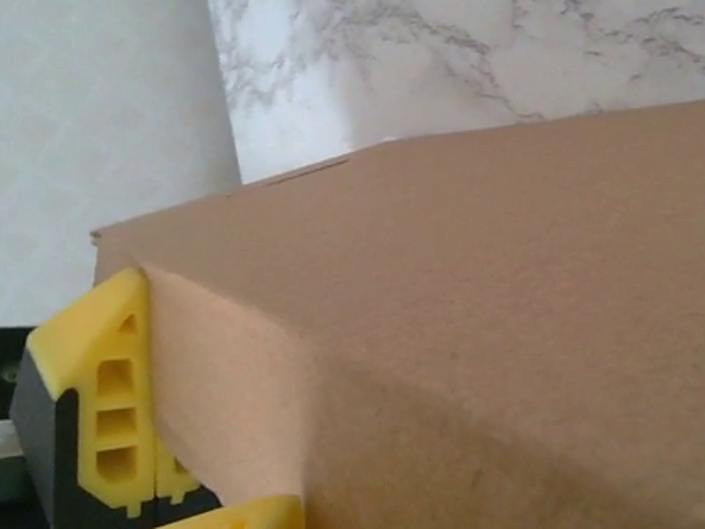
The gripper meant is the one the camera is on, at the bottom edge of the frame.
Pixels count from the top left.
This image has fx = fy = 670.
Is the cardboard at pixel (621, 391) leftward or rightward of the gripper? right
